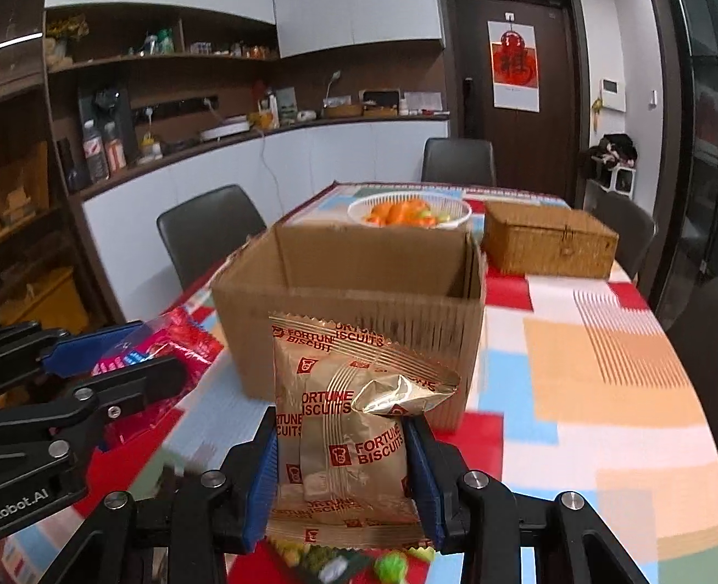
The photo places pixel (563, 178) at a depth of two hundred nine centimetres.
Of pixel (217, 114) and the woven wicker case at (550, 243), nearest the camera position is the woven wicker case at (550, 243).
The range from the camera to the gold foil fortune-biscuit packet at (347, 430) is nine centimetres.
